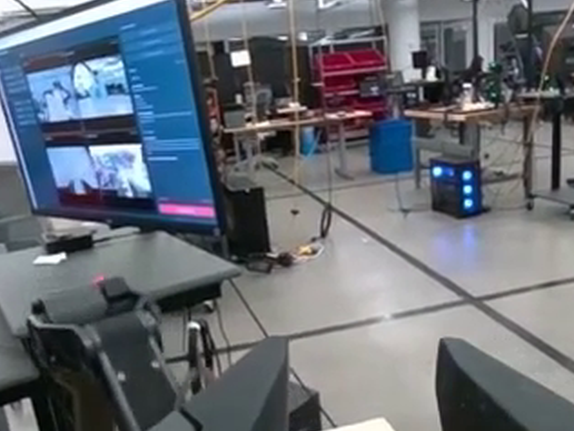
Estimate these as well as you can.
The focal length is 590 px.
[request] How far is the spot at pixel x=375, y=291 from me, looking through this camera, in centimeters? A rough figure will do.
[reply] About 372 centimeters.
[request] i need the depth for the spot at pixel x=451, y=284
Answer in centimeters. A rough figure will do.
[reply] It's 371 centimeters away.
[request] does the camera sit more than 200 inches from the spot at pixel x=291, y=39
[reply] Yes.
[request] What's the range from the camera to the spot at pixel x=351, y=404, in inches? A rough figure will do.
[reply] The spot at pixel x=351, y=404 sits about 98 inches away.
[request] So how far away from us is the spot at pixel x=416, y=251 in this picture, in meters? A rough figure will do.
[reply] Approximately 4.41 meters.
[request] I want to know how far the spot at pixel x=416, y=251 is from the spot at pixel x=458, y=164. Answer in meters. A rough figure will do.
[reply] Looks like 1.22 meters.
